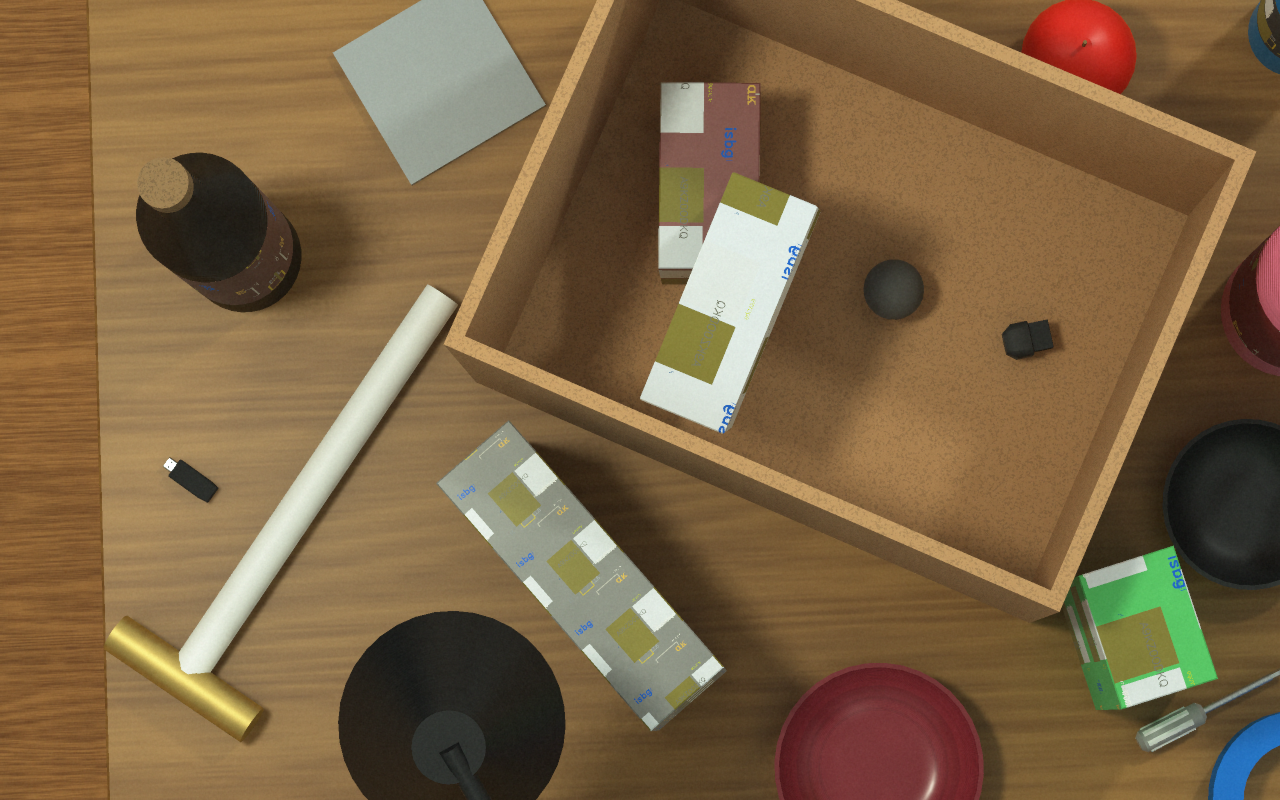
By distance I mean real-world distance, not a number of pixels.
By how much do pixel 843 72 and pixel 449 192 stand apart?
0.906 feet

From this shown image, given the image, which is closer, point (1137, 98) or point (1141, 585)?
point (1141, 585)

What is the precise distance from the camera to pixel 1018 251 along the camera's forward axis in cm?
216.4

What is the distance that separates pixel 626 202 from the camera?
7.142 ft

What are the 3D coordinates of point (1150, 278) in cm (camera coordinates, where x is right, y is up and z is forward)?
(33.9, 8.1, 215.8)

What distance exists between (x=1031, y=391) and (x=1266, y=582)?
19.7 cm

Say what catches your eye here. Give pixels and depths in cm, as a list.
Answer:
- plug [1027, 339]: 213.8 cm
- bowl [1228, 504]: 214.1 cm

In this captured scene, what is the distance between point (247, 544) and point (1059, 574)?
0.564m

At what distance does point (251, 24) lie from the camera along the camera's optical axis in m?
2.202

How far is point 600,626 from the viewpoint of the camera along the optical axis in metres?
1.996

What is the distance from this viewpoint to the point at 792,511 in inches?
81.61

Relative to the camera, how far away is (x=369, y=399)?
214.8 centimetres

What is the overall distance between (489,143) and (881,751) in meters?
0.482

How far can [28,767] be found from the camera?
289.4 centimetres

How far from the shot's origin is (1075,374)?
7.067 ft

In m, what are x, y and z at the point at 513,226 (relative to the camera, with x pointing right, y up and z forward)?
(-0.076, 0.104, 1.959)

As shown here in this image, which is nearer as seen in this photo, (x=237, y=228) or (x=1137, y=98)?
(x=237, y=228)
